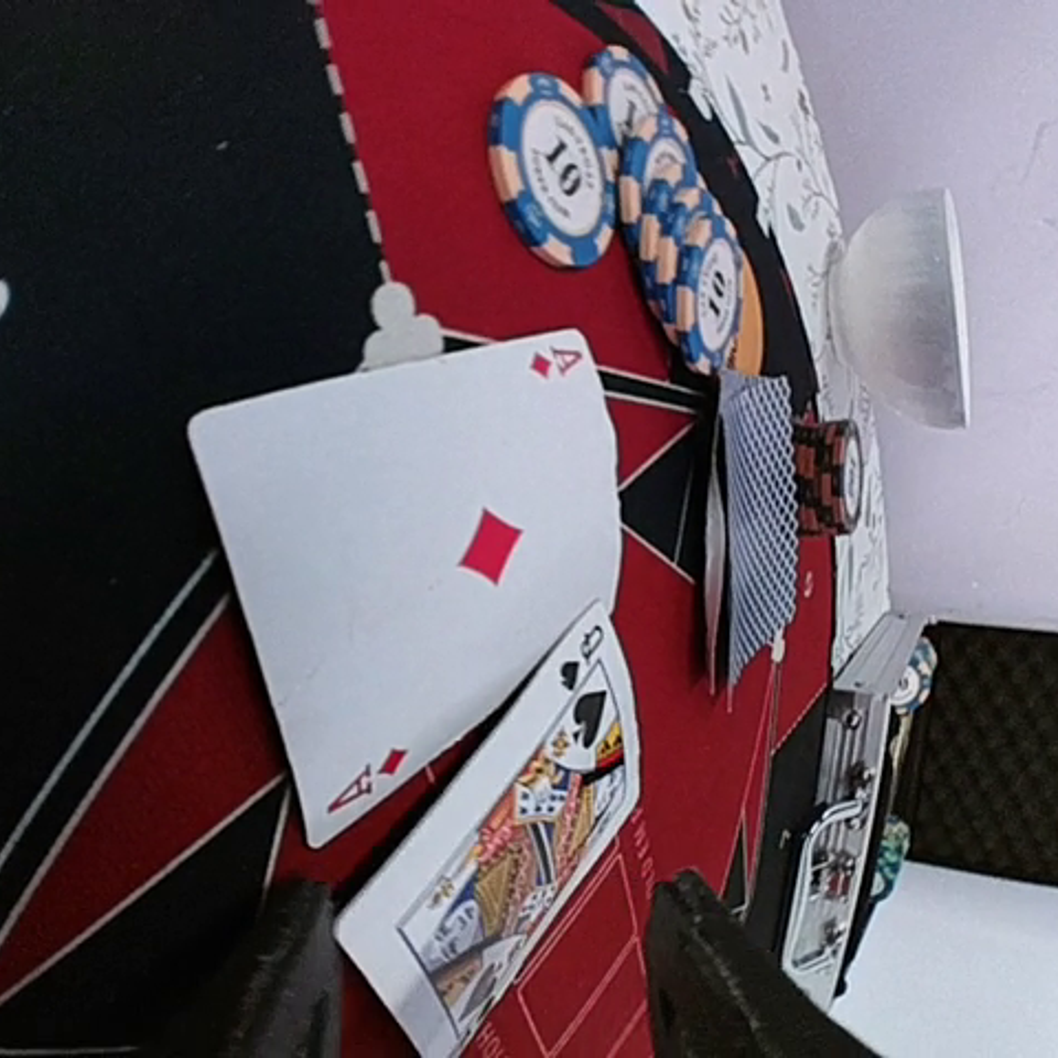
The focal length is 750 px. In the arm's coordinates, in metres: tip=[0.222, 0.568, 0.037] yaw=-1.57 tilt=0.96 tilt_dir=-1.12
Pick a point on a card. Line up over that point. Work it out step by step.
Card: pixel (441, 931)
Spot straight below the gripper: (390, 867)
Error right in the picture ≈ 0.009 m
Error up in the picture ≈ -0.018 m
Picture right, in the arm's axes = (cos(yaw), sin(yaw)) = (cos(-1.57), sin(-1.57)) = (0.001, -1.000)
Picture up, in the arm's axes = (-sin(yaw), cos(yaw)) = (1.000, 0.001)
Move = error right × picture right + error up × picture up = 0.009 × (0.001, -1.000) + (-0.018) × (1.000, 0.001) = (-0.018, -0.009) m
Target = tip + move = (0.222, 0.568) + (-0.018, -0.009) = (0.204, 0.559) m
Distance to move = √((-0.018)² + (-0.009)²) = 0.02012 m
Lined up before the move (within 0.02 m)? 0.02012 ≥ 0.02, so no
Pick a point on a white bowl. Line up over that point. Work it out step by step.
White bowl: pixel (898, 276)
Spot straight below the gripper: (390, 867)
Error right in the picture ≈ 0.263 m
Error up in the picture ≈ 0.139 m
Picture right, in the arm's axes = (cos(yaw), sin(yaw)) = (cos(-1.57), sin(-1.57)) = (0.001, -1.000)
Picture up, in the arm's axes = (-sin(yaw), cos(yaw)) = (1.000, 0.001)
Move = error right × picture right + error up × picture up = 0.263 × (0.001, -1.000) + 0.139 × (1.000, 0.001) = (0.139, -0.263) m
Target = tip + move = (0.222, 0.568) + (0.139, -0.263) = (0.361, 0.305) m
Distance to move = √(0.139² + (-0.263)²) = 0.297 m
Lined up before the move (within 0.02 m)? 0.297 ≥ 0.02, so no
